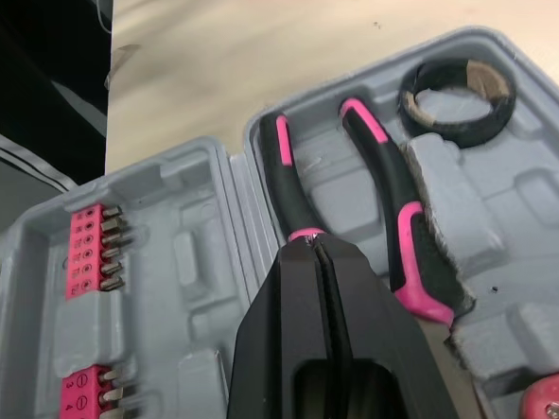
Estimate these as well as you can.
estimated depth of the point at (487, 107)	154 mm
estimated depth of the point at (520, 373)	108 mm
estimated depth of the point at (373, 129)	155 mm
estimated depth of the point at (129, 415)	137 mm
